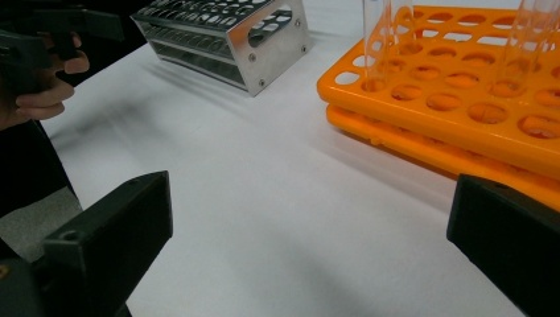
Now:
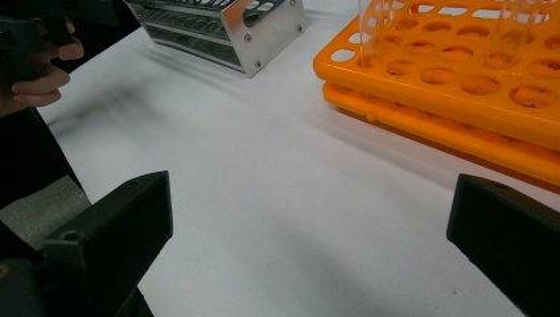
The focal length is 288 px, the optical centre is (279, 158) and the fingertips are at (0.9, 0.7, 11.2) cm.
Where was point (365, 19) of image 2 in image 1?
[369, 43]
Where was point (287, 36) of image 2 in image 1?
[291, 56]
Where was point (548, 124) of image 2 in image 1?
[558, 156]
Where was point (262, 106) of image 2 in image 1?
[264, 125]
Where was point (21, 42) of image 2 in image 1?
[27, 58]
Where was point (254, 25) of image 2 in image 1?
[259, 45]
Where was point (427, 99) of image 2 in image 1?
[431, 125]
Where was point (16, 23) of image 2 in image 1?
[23, 39]
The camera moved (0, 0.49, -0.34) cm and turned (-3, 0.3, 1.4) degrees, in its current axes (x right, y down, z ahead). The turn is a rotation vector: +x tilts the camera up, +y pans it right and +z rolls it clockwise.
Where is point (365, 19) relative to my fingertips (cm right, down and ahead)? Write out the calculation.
Same point in image 1: (369, 43)
Lens distortion: small
Corrected for the turn = (369, 43) rotated by (3, -0.3, -1.4) degrees = (366, 23)
Disparity in y = 23 − 19 = 4 px, too small to triangulate
Depth by eye ≈ 17.9 cm
Right of the camera = (x − centre x) × depth ÷ focal length = (365 − 279) × 17.9 ÷ 288 = 5.3 cm
Down from the camera = (y − centre y) × depth ÷ focal length = (19 − 158) × 17.9 ÷ 288 = -8.6 cm
From the fingertips = (right, down, depth) − fingertips = (5.3, -8.6, 17.9) − (0.9, 0.7, 11.2) = (4.4, -9.3, 6.7) cm
Between the fingers? no
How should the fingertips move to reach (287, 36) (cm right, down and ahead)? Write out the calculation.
Same point in image 1: (291, 56)
Lens distortion: small
Corrected for the turn = (291, 56) rotated by (3, -0.3, -1.4) degrees = (287, 38)
Disparity in y = 38 − 36 = 2 px, too small to triangulate
Depth by eye ≈ 32.3 cm
Right of the camera ≈ 0.8 cm
Down from the camera ≈ -13.8 cm
From the fingertips = (right, down, depth) − fingertips = (0.8, -13.8, 32.3) − (0.9, 0.7, 11.2) = (-0.1, -14.5, 21.1) cm
Between the fingers? no
